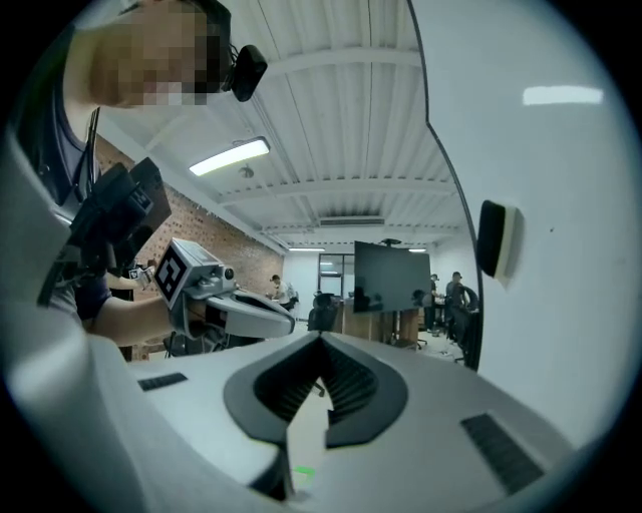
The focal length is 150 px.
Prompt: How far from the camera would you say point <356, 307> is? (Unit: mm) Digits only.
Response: 1345

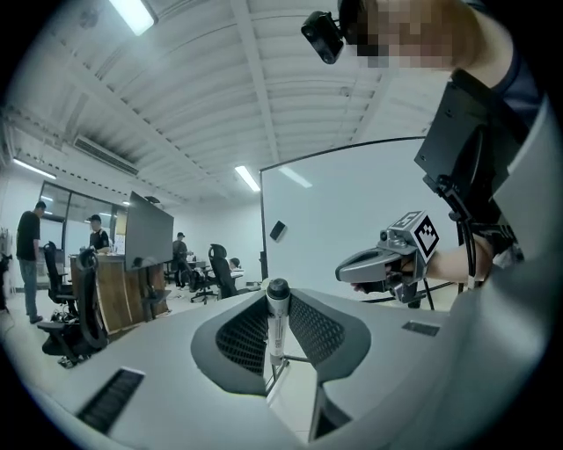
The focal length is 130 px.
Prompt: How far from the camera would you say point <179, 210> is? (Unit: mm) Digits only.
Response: 4037

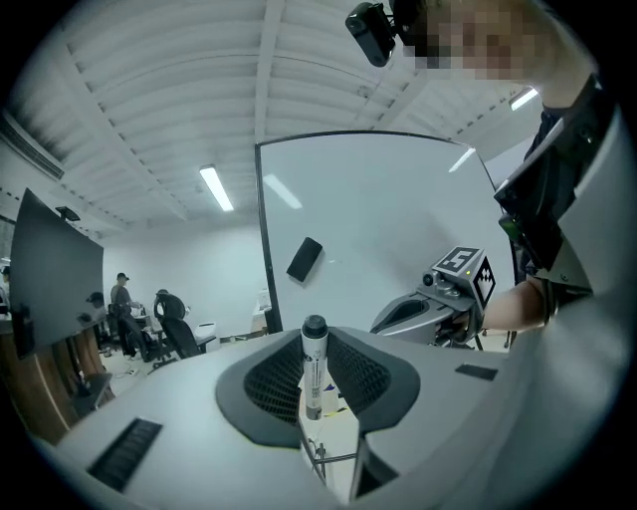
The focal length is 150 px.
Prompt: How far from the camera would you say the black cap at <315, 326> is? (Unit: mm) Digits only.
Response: 98

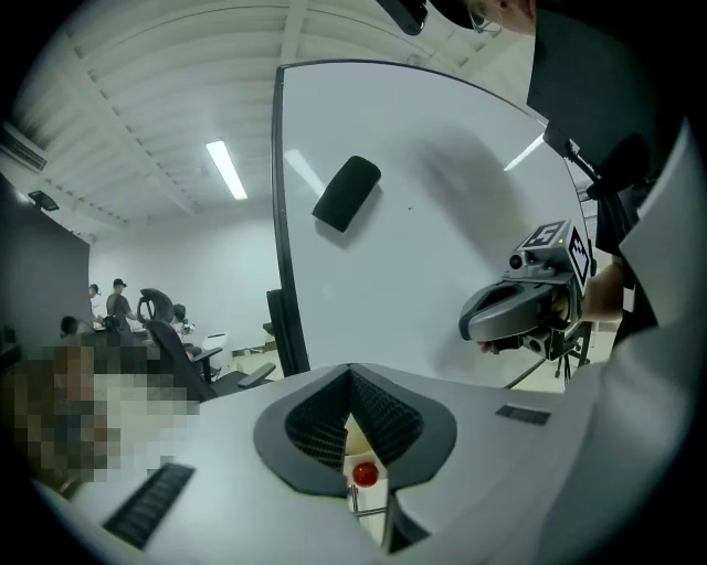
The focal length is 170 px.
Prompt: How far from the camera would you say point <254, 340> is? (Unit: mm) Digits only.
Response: 2615

